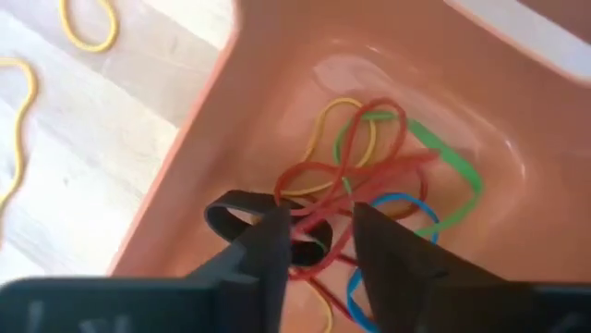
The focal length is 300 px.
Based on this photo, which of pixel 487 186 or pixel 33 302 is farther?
pixel 487 186

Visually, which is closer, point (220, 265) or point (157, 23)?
point (220, 265)

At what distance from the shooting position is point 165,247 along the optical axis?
0.157 m

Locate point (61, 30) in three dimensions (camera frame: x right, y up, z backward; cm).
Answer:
(-13.1, 7.5, -16.7)

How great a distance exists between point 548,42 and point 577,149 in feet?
0.153

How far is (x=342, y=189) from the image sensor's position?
14.3cm

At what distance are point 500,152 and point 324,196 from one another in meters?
0.077

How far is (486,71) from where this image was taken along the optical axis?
0.317 ft

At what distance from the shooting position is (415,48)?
4.59 inches

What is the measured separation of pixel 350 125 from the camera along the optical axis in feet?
0.454

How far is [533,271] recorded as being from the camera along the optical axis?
111mm

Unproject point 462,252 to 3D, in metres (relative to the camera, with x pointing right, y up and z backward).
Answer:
(0.075, -0.040, -0.134)

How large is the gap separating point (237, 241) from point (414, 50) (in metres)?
0.100

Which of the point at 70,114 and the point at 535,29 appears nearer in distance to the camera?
the point at 535,29

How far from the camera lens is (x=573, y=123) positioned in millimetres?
87

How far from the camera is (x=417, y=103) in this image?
13.0 cm

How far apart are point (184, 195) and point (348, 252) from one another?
0.084m

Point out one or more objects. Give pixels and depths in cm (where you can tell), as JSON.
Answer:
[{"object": "red band", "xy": [307, 223]}, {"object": "dark band", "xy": [232, 212]}, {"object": "bin", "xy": [242, 111], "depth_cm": 13.4}]
